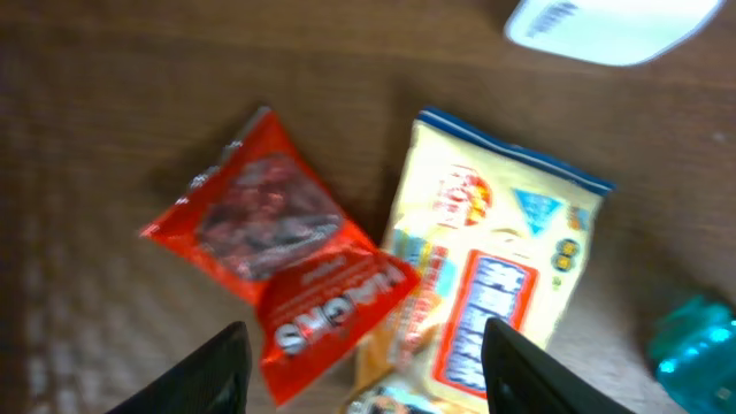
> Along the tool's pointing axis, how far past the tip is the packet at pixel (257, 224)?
13.1 cm.
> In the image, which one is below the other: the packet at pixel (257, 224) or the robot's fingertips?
The robot's fingertips.
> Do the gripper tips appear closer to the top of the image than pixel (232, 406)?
Yes.
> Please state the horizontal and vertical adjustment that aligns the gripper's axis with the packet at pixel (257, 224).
6.8 cm to the left, then 3.8 cm down.
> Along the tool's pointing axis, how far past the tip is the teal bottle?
11.5 cm.
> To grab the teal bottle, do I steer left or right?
Right.
